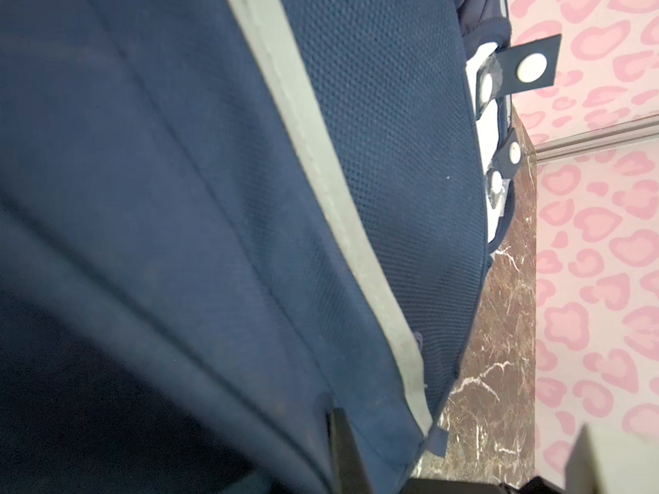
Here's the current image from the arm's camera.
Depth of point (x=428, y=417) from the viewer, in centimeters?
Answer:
approximately 14.4 cm
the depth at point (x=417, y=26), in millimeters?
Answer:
approximately 101 mm
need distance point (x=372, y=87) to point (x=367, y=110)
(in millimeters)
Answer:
approximately 6 mm
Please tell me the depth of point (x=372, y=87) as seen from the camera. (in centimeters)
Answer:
approximately 8.7 cm
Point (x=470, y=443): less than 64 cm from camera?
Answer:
yes
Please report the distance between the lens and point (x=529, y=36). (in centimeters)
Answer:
approximately 53.5 cm
